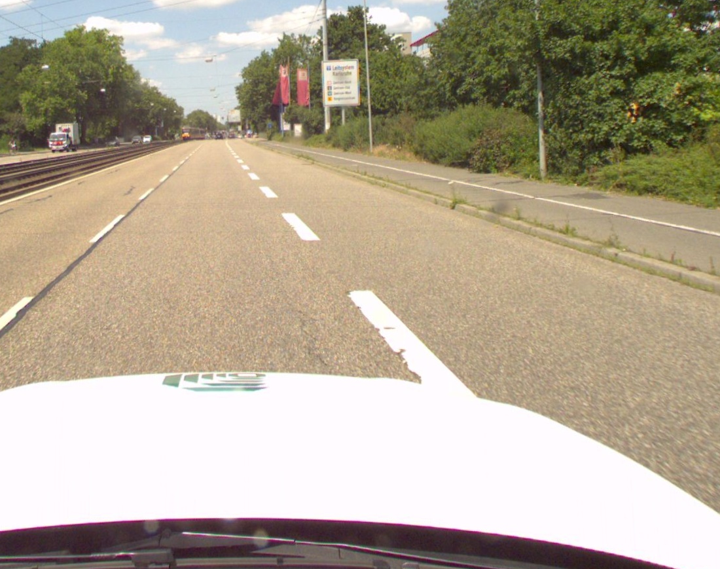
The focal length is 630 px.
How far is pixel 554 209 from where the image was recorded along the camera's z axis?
36.9ft

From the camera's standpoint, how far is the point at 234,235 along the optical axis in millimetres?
9100

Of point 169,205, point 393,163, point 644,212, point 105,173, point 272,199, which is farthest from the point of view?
point 393,163

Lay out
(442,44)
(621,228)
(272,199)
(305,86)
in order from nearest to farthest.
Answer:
(621,228), (272,199), (442,44), (305,86)

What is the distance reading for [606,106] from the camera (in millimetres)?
14105

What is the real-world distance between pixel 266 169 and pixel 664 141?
44.9 ft

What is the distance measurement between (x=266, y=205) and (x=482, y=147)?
883cm

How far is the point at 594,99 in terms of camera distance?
14.3 m

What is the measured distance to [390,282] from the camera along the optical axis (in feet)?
22.2

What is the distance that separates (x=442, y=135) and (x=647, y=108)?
8863mm

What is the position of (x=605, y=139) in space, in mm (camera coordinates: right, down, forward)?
(4987, -3079, 14580)

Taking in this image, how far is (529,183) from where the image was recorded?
50.0 ft

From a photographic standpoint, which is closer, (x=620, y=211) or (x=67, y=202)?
(x=620, y=211)

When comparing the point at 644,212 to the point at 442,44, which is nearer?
the point at 644,212

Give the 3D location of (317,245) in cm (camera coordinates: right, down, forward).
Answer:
(-57, -48, 844)

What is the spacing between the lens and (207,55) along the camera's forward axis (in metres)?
51.6

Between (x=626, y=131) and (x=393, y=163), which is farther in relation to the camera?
(x=393, y=163)

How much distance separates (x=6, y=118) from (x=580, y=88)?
225ft

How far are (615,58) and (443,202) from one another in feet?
15.4

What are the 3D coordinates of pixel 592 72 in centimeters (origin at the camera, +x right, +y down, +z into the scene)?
(486, -453, 1457)

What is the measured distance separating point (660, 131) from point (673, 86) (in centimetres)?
93

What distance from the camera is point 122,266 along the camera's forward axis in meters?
6.89

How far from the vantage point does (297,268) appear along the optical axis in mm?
7151
